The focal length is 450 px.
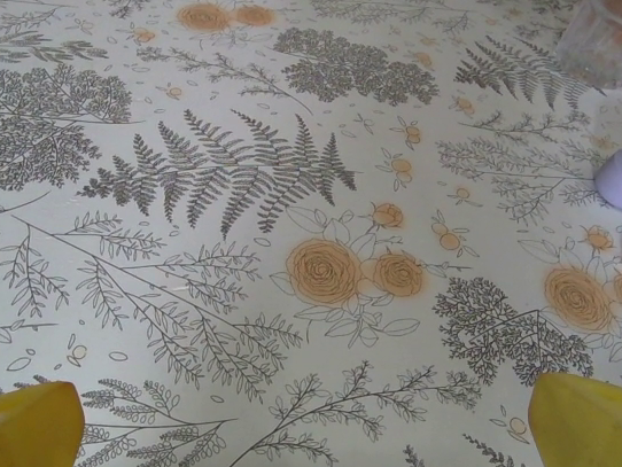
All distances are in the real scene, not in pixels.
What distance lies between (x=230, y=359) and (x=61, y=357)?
7.2 cm

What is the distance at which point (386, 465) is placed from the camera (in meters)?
0.19

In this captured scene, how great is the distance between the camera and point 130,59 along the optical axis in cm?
30.6

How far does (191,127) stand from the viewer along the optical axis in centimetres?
27.9

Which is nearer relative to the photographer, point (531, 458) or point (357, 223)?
point (531, 458)

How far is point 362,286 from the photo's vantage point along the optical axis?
0.775 ft

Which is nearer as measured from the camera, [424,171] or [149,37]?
[424,171]

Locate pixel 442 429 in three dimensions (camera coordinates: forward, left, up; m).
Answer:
(0.201, -0.059, -0.088)

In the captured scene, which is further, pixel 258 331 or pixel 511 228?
pixel 511 228

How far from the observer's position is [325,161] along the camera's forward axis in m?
0.28

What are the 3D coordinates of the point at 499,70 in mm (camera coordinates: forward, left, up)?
(382, -160, 138)

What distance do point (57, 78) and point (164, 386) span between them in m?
0.22

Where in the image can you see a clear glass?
[620,18]

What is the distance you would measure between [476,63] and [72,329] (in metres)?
0.36

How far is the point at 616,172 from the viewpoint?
296 millimetres

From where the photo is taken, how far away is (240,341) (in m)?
0.21

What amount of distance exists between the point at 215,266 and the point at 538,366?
172 mm

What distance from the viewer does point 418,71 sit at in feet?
1.18
